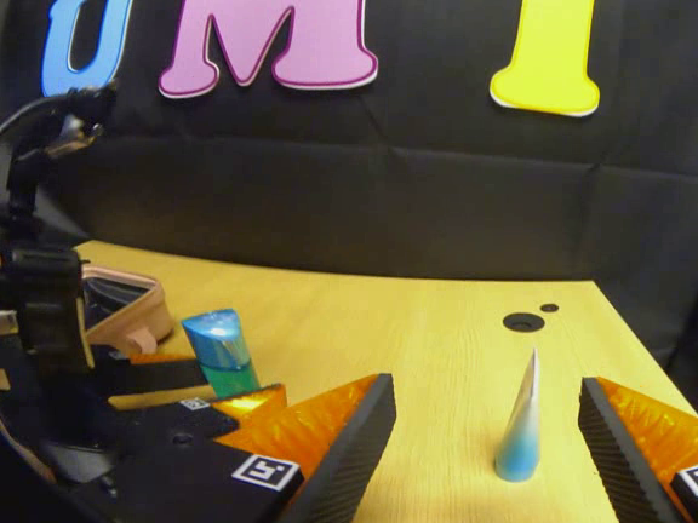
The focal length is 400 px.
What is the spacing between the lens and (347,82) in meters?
0.473

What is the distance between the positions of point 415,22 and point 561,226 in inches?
15.92

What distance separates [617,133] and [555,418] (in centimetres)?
44.6

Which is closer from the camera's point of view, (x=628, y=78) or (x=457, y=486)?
(x=457, y=486)

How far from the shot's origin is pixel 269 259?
0.670 m

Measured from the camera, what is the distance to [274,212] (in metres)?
0.614

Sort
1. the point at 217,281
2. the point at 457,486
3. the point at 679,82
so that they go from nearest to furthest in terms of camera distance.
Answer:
the point at 457,486 → the point at 679,82 → the point at 217,281

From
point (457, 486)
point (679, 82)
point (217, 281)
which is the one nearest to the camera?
point (457, 486)

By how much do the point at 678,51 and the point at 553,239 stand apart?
1.340 ft

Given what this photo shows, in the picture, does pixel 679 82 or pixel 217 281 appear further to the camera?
pixel 217 281

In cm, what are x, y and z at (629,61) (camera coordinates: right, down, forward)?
(37.3, -32.3, 36.9)

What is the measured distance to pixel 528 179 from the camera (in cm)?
49.1

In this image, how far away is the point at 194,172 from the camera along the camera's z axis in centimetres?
60.6

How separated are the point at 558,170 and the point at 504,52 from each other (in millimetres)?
206

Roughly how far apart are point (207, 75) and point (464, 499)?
65.0cm

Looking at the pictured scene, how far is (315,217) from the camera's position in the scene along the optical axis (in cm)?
60.1

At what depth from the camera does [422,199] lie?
0.544 metres

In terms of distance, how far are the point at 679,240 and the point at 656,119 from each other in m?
0.251

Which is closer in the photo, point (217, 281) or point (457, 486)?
point (457, 486)

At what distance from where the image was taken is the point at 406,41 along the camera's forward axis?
430mm

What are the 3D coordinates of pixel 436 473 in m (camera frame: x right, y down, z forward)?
(0.050, 0.192, 0.260)

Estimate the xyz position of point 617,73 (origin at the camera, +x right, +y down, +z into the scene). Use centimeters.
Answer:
(35.5, -30.0, 38.2)

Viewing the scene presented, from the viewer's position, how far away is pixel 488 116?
45.8cm
